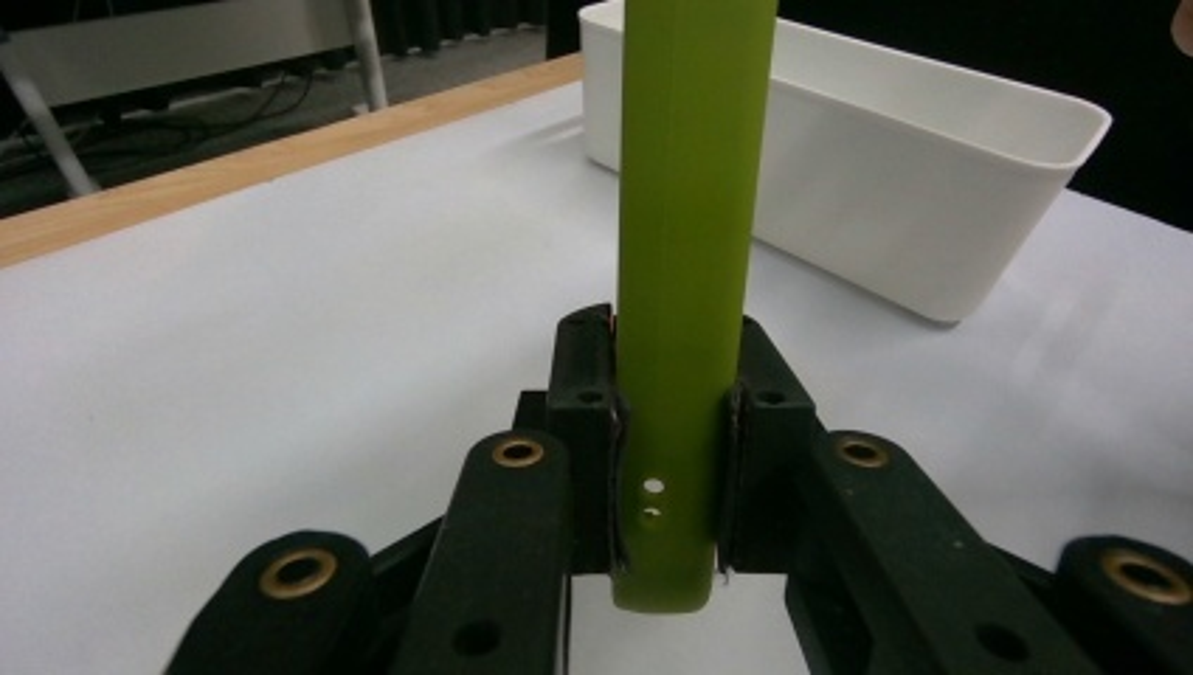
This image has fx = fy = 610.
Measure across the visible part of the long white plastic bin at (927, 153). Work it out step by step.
Actual size ~ 13.5 cm
Edges: (884, 297), (945, 66)
Size in the image = sqrt((945 - 884)**2 + (297 - 66)**2) = 239 px
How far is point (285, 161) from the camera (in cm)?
44.9
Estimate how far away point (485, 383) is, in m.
0.272
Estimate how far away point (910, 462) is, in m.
0.072
